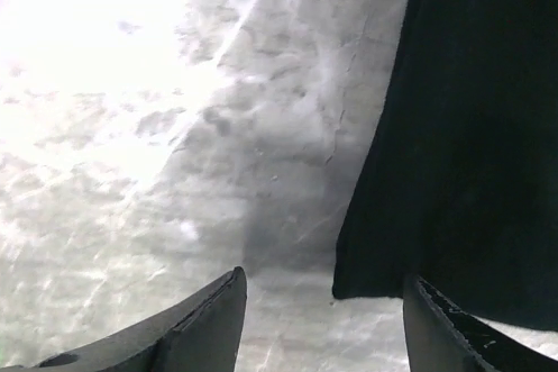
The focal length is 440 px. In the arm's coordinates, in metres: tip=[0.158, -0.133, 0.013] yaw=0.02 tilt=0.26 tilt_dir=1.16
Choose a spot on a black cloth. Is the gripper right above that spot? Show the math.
Black cloth: at (530, 181)
Spot straight below the gripper: (321, 263)
Error right in the picture ≈ 0.065 m
Error up in the picture ≈ 0.035 m
Picture right, in the arm's axes = (cos(yaw), sin(yaw)) = (cos(0.02), sin(0.02)) = (1.000, 0.020)
Picture up, in the arm's axes = (-sin(yaw), cos(yaw)) = (-0.020, 1.000)
Move = error right * picture right + error up * picture up = 0.065 * (1.000, 0.020) + 0.035 * (-0.020, 1.000) = (0.064, 0.036) m
Target = tip + move = (0.158, -0.133) + (0.064, 0.036) = (0.222, -0.097) m
Length of the move = sqrt(0.064^2 + 0.036^2) = 0.073 m
Lined up (within 0.02 m)? 0.073 >= 0.02, so no
